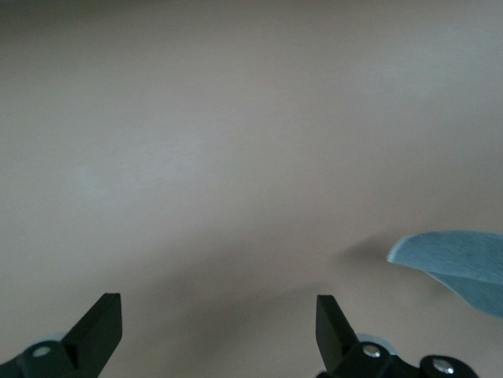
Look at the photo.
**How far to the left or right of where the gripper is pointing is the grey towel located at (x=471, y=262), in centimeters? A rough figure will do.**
Right: 27 centimeters

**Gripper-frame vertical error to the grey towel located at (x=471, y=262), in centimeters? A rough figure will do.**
Down: 5 centimeters

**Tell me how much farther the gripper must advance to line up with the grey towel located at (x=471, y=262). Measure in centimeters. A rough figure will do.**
20 centimeters

